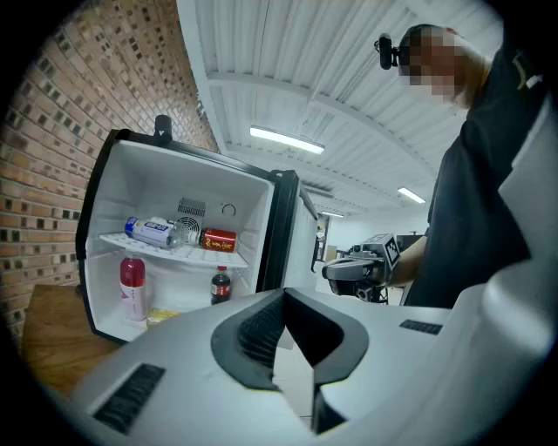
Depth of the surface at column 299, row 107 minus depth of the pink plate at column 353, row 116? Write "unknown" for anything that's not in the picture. unknown
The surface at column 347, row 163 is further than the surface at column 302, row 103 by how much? ~1.16 m.
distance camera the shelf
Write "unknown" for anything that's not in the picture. ~0.28 m.
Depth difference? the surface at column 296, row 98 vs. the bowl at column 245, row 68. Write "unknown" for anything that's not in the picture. unknown
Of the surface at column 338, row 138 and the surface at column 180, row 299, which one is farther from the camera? The surface at column 338, row 138.
